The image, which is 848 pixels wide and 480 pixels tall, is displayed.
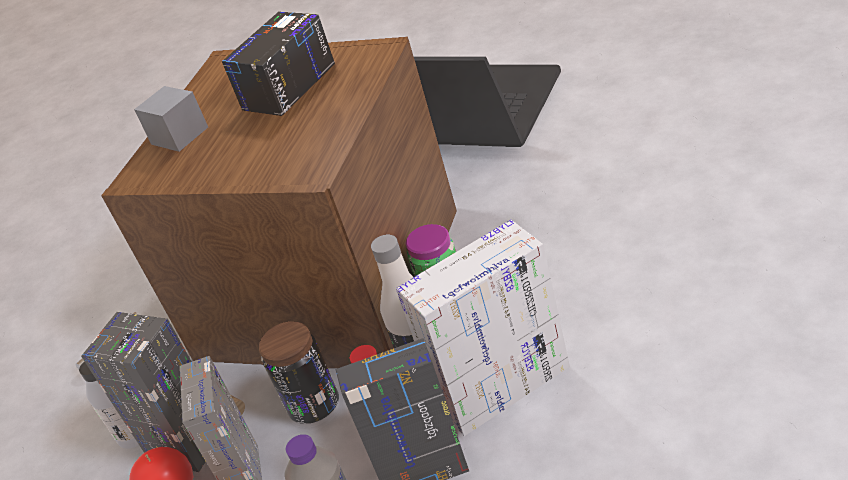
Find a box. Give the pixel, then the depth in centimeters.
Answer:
[217, 423], 110.0 centimeters

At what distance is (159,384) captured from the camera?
3.837ft

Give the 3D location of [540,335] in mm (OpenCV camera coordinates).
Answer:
(135, 110, 1180)

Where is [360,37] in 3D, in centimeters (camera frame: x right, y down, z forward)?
(-12.6, -40.1, 202.0)

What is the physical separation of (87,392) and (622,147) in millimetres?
836

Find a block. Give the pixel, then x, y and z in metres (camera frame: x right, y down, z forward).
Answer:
(171, 118), at (-0.307, -0.148, 1.240)

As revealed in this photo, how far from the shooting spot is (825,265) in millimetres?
1262

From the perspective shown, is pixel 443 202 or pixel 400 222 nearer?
pixel 400 222

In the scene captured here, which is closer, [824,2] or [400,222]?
[400,222]

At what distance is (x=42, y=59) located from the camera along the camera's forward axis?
2308mm

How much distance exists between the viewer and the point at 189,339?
137.5cm

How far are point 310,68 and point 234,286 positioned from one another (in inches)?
11.48

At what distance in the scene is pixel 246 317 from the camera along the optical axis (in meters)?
1.308

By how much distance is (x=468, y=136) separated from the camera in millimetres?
1622

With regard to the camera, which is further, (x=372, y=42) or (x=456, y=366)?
(x=372, y=42)

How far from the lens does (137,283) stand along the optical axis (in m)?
1.575

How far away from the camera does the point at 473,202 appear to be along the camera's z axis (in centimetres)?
152.8

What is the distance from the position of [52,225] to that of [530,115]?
839 millimetres

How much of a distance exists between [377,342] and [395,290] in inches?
5.57
